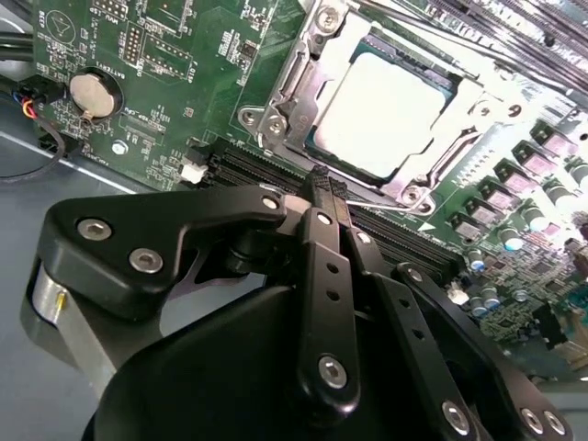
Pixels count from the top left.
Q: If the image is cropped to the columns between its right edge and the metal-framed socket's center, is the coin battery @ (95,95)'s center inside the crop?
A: No.
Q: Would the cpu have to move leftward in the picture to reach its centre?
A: Yes.
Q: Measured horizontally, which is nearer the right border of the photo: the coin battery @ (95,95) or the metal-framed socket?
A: The metal-framed socket.
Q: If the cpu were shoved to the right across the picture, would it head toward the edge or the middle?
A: The edge.
